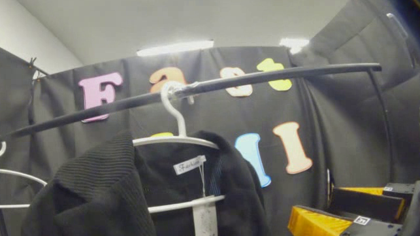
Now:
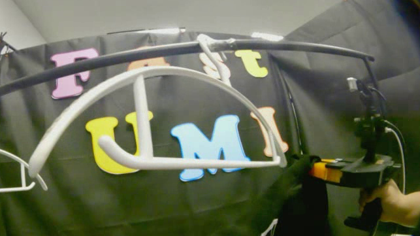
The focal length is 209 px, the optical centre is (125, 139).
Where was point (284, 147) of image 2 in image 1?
[307, 163]
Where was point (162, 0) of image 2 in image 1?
[185, 14]
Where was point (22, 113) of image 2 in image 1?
[55, 136]
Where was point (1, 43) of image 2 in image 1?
[32, 68]
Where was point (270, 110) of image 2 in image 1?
[293, 126]
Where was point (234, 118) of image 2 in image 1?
[255, 136]
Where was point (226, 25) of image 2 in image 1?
[251, 36]
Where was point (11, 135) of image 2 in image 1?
[45, 155]
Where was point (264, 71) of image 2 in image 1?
[288, 83]
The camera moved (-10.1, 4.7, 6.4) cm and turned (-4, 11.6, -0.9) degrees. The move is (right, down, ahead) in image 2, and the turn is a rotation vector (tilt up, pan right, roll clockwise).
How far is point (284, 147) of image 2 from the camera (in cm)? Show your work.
Match in image 1: (307, 163)
Lens distortion: too large to triangulate
Estimated depth ≈ 97.8 cm
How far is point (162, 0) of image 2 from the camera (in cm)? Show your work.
Match in image 1: (185, 14)
Lens distortion: too large to triangulate
Estimated depth ≈ 206.8 cm
